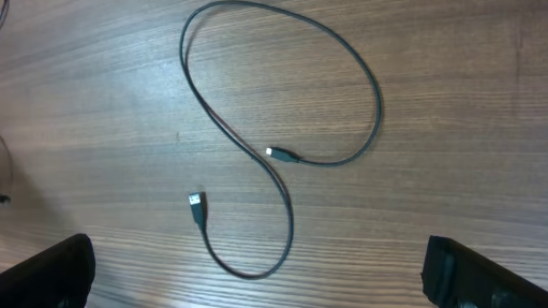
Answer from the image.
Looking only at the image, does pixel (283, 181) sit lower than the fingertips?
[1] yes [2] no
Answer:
2
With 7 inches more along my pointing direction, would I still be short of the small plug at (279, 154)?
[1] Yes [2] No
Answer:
1
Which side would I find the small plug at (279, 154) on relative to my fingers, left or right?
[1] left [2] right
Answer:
2
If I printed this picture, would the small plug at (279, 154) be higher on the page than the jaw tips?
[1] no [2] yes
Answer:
2
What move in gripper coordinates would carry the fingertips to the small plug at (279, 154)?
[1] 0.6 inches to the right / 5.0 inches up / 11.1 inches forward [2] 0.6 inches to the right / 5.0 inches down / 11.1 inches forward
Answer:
2
